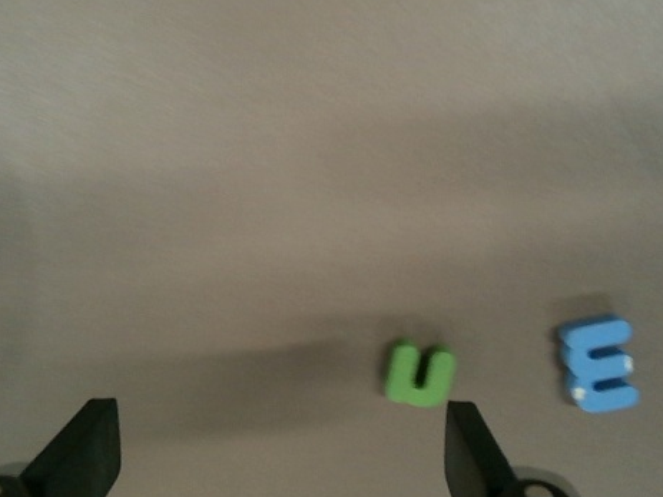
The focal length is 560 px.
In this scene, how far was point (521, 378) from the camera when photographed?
226 millimetres

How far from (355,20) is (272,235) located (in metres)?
0.08

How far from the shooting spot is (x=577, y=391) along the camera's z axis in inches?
8.63

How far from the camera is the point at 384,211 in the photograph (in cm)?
20.9

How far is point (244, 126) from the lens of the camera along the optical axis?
0.20 m

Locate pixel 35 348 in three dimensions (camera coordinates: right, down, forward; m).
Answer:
(-0.119, 0.040, 0.220)

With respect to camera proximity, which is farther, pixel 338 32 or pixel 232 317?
pixel 232 317

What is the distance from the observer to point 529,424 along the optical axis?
0.758 ft

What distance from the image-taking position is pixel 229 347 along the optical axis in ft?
0.73

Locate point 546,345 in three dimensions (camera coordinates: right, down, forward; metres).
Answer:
(0.085, 0.038, 0.223)

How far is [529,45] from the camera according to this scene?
19.5 cm

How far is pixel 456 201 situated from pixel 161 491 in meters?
0.17

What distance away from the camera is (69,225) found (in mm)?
209

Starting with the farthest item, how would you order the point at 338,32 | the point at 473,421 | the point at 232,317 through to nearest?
the point at 232,317 > the point at 338,32 > the point at 473,421

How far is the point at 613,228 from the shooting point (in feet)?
0.69

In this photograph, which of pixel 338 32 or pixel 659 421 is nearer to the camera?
pixel 338 32

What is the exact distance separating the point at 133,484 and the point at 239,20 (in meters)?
0.19

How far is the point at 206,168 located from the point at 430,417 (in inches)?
5.25

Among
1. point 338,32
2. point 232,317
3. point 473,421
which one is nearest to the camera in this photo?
point 473,421

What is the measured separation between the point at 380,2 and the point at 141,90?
0.301 feet

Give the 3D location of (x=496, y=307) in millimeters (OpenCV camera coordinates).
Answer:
(64, 23, 219)

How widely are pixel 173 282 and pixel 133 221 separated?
28 mm

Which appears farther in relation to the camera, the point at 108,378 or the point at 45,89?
the point at 108,378
